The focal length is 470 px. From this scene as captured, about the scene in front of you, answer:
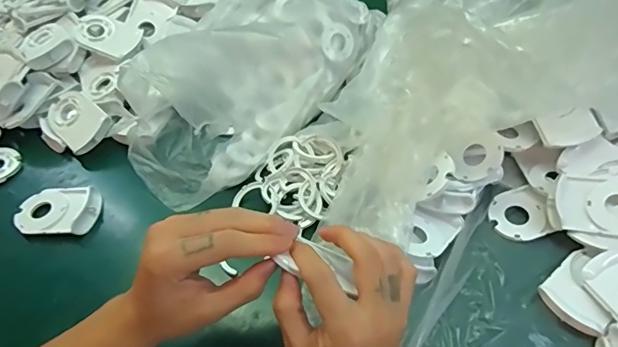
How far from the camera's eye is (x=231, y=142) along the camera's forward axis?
541 mm

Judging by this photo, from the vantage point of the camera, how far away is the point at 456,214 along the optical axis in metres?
0.450

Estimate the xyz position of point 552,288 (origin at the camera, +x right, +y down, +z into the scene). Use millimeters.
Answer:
(214, 101, 406)

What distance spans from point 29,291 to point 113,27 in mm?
347

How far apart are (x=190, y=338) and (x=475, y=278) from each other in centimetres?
26.2

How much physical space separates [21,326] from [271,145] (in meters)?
0.288

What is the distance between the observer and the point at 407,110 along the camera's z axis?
0.418m

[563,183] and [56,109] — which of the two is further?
[56,109]

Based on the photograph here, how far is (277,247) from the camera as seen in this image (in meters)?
0.318

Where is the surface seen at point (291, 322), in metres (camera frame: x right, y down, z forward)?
(-0.012, 0.098, 0.311)

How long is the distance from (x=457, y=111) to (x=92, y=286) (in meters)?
0.395

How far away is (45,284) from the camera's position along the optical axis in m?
0.453

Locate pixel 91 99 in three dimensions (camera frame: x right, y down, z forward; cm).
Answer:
(-26.7, -9.1, 58.9)

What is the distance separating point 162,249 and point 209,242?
0.097ft

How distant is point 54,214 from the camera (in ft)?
1.650

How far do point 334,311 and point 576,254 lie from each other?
270mm

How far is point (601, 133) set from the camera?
461 mm

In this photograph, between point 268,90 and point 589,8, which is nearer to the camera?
point 589,8

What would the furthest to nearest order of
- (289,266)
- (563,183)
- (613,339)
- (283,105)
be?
(283,105), (563,183), (613,339), (289,266)

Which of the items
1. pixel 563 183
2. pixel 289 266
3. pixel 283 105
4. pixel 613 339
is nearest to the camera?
pixel 289 266

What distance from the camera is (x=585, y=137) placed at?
0.460m

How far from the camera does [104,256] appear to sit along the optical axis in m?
0.468

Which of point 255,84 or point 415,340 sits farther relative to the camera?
point 255,84
